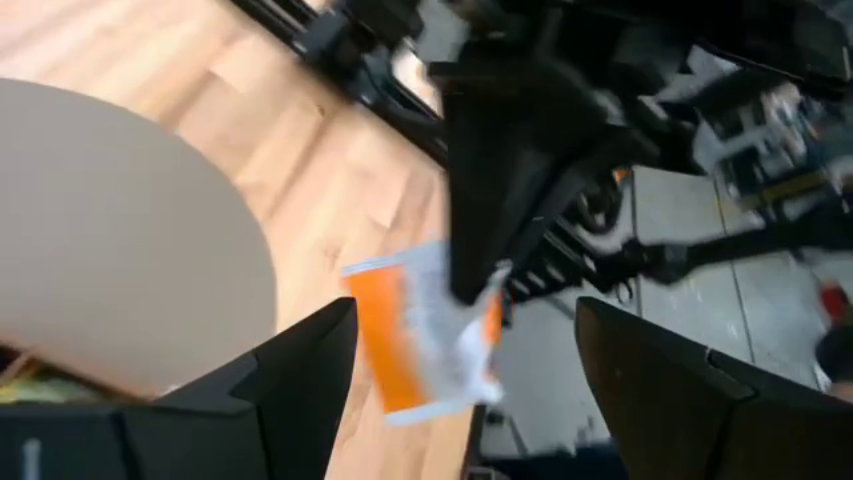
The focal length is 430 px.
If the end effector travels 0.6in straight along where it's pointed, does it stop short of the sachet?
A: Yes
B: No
A
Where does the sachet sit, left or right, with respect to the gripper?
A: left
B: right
A
